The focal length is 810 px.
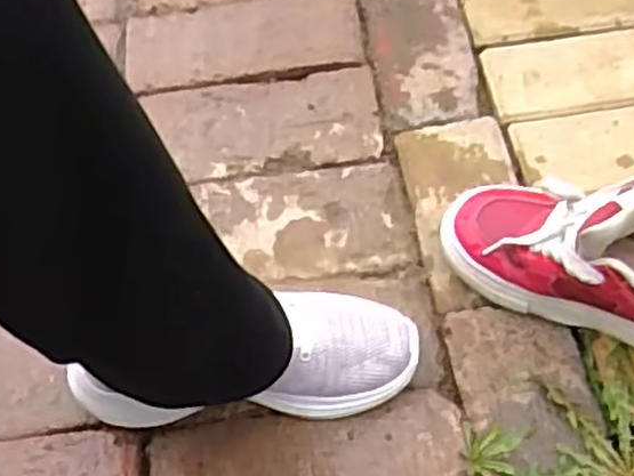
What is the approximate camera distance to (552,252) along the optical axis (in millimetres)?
561

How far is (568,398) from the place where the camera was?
0.57m

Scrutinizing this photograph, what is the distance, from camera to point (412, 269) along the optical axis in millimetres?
663

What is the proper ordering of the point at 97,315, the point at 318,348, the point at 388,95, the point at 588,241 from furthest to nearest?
the point at 388,95, the point at 318,348, the point at 588,241, the point at 97,315

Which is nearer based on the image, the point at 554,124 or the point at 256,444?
the point at 256,444

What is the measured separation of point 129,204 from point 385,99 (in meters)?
0.41

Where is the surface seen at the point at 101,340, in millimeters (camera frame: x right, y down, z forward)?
(-123, 59, 469)

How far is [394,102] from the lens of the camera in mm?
757

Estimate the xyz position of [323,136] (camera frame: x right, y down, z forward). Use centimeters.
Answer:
(0.7, -9.2, 74.2)

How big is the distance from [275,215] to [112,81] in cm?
37.3

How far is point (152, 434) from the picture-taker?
0.61m

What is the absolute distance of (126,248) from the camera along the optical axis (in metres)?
0.42

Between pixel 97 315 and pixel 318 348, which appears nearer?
pixel 97 315

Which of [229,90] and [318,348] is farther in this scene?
[229,90]

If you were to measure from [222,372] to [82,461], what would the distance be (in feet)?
0.53

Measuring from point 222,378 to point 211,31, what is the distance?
0.44m

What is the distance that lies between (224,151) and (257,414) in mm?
259

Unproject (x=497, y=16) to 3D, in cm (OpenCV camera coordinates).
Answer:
(17.7, -21.6, 79.8)

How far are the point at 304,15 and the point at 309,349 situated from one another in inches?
15.78

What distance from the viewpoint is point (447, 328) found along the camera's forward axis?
24.70 inches

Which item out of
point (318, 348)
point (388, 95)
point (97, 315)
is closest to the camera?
point (97, 315)

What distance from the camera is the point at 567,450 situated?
54.7 centimetres

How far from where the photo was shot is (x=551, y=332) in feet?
2.00
